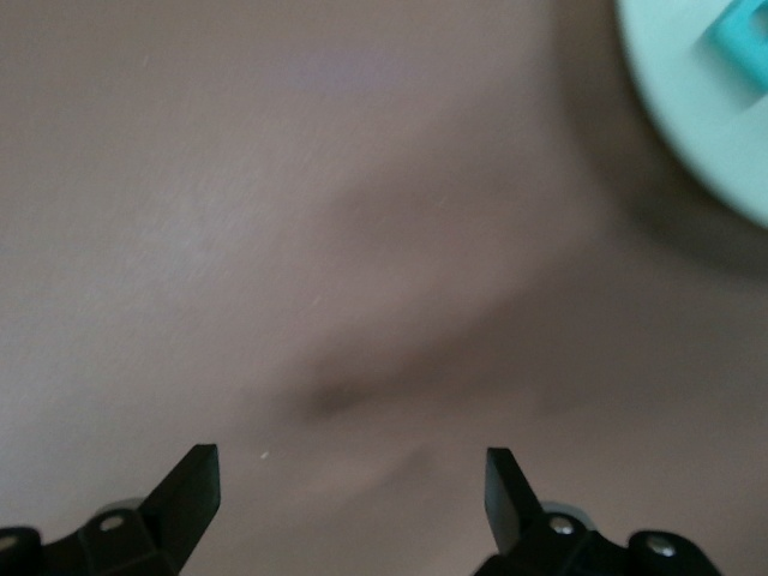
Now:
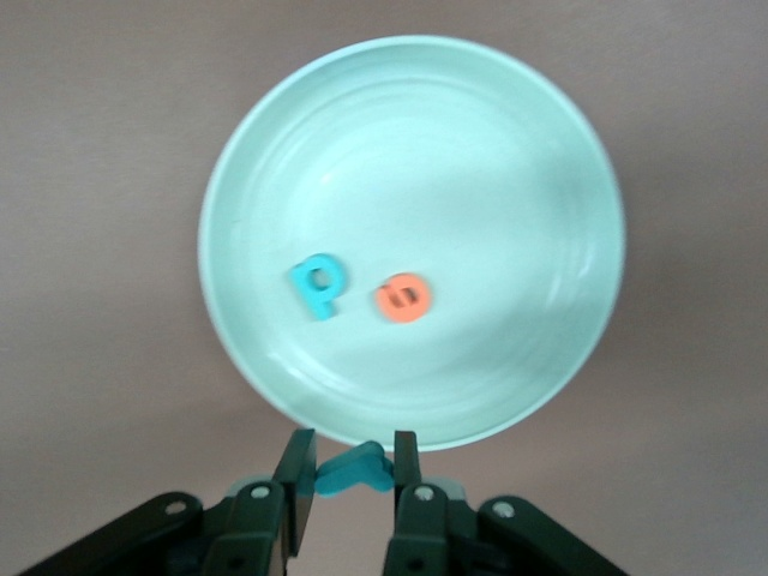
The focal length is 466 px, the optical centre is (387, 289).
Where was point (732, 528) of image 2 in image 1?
out of view
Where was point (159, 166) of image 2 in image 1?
out of view
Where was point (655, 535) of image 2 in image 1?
out of view
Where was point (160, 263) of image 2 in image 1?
[507, 93]
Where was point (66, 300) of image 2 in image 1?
[387, 195]
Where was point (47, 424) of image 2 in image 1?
[390, 390]
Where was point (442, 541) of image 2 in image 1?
on the gripper
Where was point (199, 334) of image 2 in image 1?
[580, 183]
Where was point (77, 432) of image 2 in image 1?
[432, 391]
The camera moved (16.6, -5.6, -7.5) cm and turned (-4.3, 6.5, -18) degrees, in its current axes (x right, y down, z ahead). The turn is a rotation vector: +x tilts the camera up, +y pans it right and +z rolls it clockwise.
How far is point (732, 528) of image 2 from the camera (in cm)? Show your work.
Match in image 1: out of view, so can't triangulate
Depth ≈ 29.2 cm
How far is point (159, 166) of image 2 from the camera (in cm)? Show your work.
Match in image 1: out of view, so can't triangulate
Depth ≈ 22.9 cm
